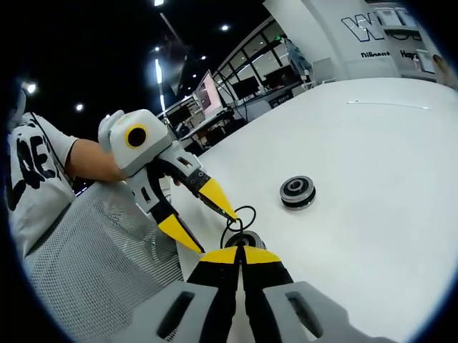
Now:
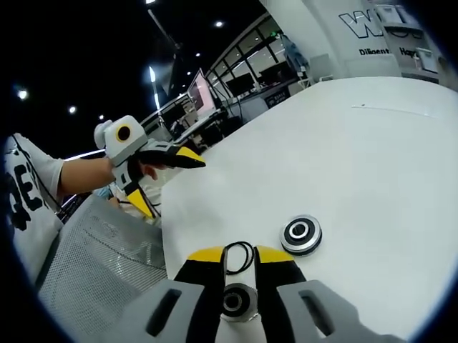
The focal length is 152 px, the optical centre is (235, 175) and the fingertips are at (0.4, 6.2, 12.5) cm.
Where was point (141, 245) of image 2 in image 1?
[151, 229]
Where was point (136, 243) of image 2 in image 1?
[146, 226]
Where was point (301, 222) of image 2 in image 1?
[298, 180]
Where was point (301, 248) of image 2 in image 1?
[296, 198]
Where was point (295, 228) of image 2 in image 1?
[293, 184]
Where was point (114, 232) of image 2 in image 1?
[125, 214]
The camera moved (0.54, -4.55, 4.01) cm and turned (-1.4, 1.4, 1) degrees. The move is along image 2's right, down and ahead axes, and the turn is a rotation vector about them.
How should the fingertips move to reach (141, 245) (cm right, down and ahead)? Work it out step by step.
In image 1: (151, 229)
Lens distortion: too large to triangulate
Depth by eye ≈ 22.6 cm
Right of the camera ≈ -17.9 cm
Down from the camera ≈ 13.4 cm
Offset = (right, down, depth) - fingertips = (-17.9, 13.4, 22.6) - (0.4, 6.2, 12.5) = (-18.3, 7.2, 10.1) cm
Would the fingertips close on that exact spot? no
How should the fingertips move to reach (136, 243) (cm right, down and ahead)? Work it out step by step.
In image 1: (146, 226)
Lens distortion: too large to triangulate
Depth by eye ≈ 22.1 cm
Right of the camera ≈ -18.7 cm
Down from the camera ≈ 12.9 cm
Offset = (right, down, depth) - fingertips = (-18.7, 12.9, 22.1) - (0.4, 6.2, 12.5) = (-19.1, 6.7, 9.6) cm
Would the fingertips close on that exact spot? no
